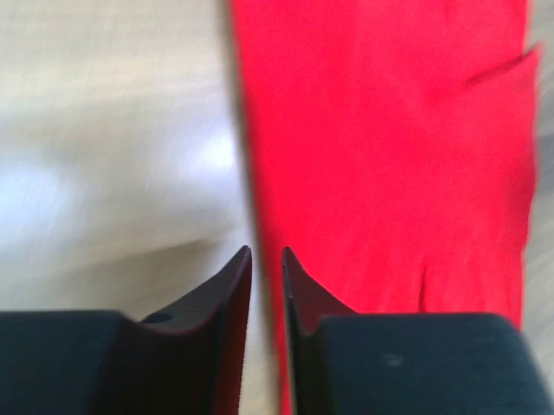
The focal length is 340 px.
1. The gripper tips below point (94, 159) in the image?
yes
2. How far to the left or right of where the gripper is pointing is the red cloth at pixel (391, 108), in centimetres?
right by 7.4 centimetres
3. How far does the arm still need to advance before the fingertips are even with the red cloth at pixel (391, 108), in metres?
about 0.097 metres
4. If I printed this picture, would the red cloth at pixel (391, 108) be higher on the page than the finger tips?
yes
